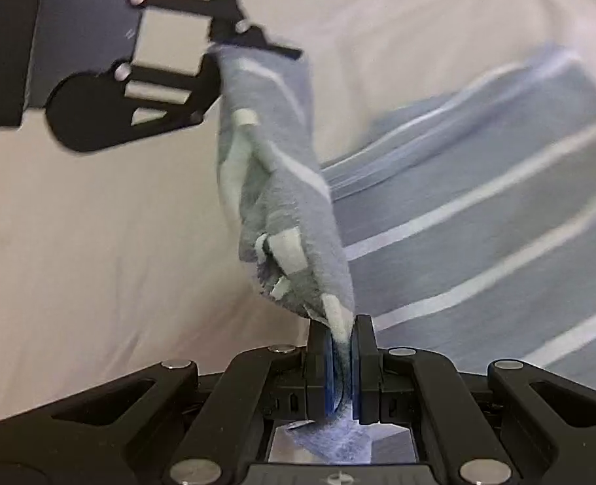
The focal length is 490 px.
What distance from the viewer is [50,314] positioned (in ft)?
1.67

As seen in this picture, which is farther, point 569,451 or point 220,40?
point 220,40

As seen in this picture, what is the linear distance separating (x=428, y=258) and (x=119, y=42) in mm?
243

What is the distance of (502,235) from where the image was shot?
0.31 m

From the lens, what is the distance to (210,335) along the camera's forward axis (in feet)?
1.25

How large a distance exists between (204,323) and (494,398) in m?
0.33

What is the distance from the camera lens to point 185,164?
526mm

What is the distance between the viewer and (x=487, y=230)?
32.2cm

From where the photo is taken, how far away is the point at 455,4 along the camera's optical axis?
1.526ft

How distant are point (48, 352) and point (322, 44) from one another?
46.2cm

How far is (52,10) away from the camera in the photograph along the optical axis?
157 mm

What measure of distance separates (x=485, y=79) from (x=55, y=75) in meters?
0.35

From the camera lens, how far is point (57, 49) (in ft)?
0.55

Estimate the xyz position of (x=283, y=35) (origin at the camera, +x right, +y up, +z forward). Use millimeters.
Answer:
(-22, 261, 583)

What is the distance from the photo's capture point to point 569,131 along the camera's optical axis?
32.8 cm

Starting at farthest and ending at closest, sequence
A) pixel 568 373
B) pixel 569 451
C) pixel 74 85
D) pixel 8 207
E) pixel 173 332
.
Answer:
pixel 8 207, pixel 173 332, pixel 568 373, pixel 74 85, pixel 569 451

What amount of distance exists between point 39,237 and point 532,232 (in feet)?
1.94

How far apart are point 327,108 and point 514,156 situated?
0.647ft

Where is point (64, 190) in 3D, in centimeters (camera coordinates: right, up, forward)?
(-33.0, 6.9, 63.3)

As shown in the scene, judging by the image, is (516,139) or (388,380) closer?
(388,380)

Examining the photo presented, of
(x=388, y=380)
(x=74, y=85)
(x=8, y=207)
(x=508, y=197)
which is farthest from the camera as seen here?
(x=8, y=207)

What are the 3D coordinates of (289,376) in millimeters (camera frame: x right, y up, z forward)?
(-2, -28, 101)

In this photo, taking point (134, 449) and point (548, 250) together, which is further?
point (548, 250)
